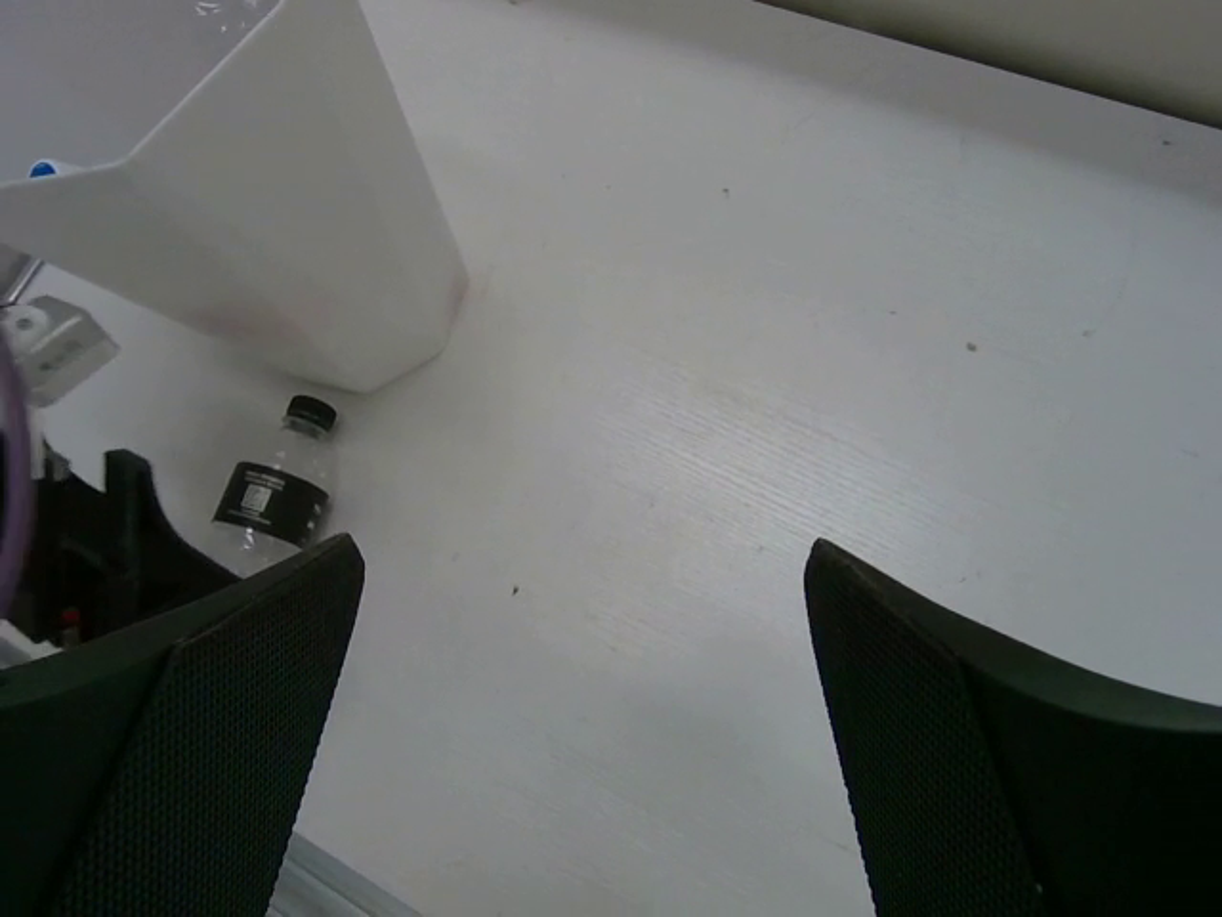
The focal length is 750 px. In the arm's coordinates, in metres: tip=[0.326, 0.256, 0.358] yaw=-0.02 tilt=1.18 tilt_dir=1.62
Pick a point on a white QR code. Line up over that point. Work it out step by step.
White QR code: at (256, 495)
Where the gripper would land: (685, 649)
Error right in the picture ≈ -0.269 m
Error up in the picture ≈ 0.092 m
Picture right, in the arm's axes = (cos(yaw), sin(yaw)) = (cos(-0.02), sin(-0.02)) = (1.000, -0.020)
Picture up, in the arm's axes = (-sin(yaw), cos(yaw)) = (0.020, 1.000)
Move = error right * picture right + error up * picture up = -0.269 * (1.000, -0.020) + 0.092 * (0.020, 1.000) = (-0.267, 0.097) m
Goal = tip + move = (0.326, 0.256) + (-0.267, 0.097) = (0.059, 0.353) m
Distance to move = sqrt((-0.267)^2 + 0.097^2) = 0.284 m
Lined up before the move (within 0.02 m)? 0.284 >= 0.02, so no
